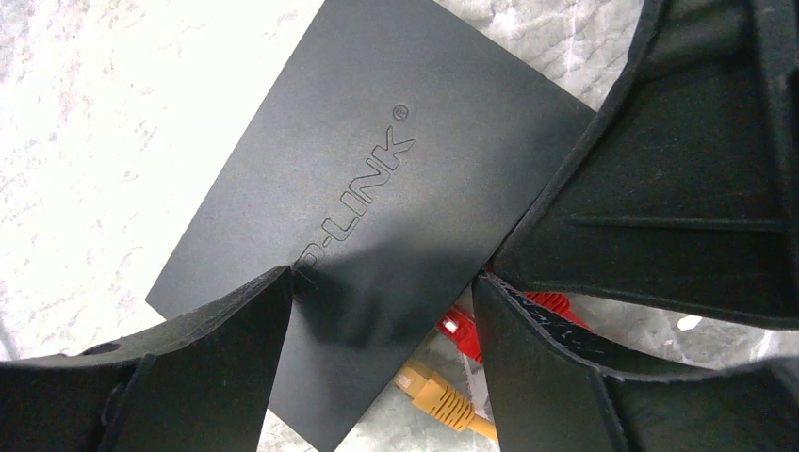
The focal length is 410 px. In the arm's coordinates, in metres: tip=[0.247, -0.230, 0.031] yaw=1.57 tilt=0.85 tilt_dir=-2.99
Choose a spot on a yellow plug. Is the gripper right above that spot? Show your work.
Yellow plug: at (420, 381)
Spot straight below the gripper: (381, 276)
Error right in the picture ≈ 0.015 m
Error up in the picture ≈ -0.039 m
Picture right, in the arm's axes = (cos(yaw), sin(yaw)) = (cos(1.57), sin(1.57)) = (0.001, 1.000)
Picture up, in the arm's axes = (-sin(yaw), cos(yaw)) = (-1.000, 0.001)
Move = error right × picture right + error up × picture up = 0.015 × (0.001, 1.000) + (-0.039) × (-1.000, 0.001) = (0.039, 0.015) m
Target = tip + move = (0.247, -0.230) + (0.039, 0.015) = (0.286, -0.215) m
Distance to move = √(0.039² + 0.015²) = 0.042 m
Lined up (within 0.02 m)? 0.042 ≥ 0.02, so no
